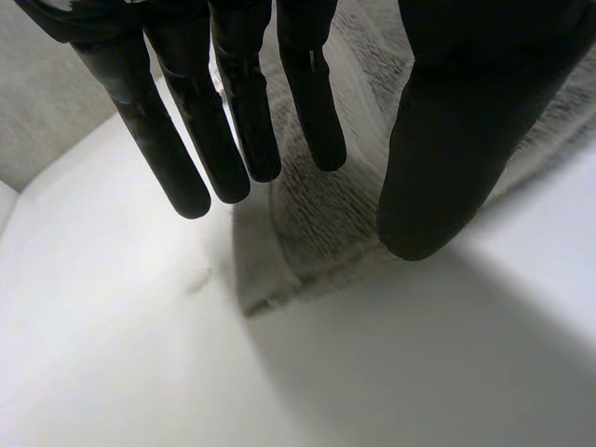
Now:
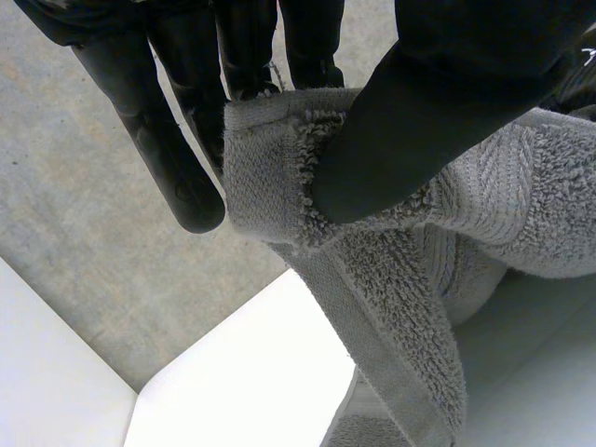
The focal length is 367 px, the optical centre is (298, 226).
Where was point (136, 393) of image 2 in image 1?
[17, 192]
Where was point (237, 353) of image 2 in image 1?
[126, 131]
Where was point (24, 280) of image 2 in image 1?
out of view
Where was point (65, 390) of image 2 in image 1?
out of view
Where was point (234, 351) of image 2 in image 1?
[124, 131]
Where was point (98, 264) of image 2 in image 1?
out of view
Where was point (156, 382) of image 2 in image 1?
[41, 178]
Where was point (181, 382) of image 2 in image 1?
[65, 171]
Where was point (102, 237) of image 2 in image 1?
out of view
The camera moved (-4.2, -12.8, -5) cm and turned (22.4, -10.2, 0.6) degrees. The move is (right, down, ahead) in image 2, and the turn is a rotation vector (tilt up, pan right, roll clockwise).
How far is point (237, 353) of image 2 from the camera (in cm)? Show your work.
In image 1: (126, 131)
Lens distortion: small
Corrected for the turn = (126, 131) rotated by (-22.4, 10.2, -0.6) degrees = (203, 280)
Disparity in y = 280 - 353 = -73 px
Pixels from centre = 280 - 226 = 54 px
Depth = (focal length * move down - pixels from centre * move ahead) / disparity = (367 * (-12.8) - 54 * (-5)) / (-73) = (-4697.6 - (-270)) / (-73) = -4427.6 / (-73) = 60.7 cm
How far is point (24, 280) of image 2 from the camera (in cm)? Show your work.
In image 1: out of view, so can't triangulate
Depth by eye ~ 66.2 cm
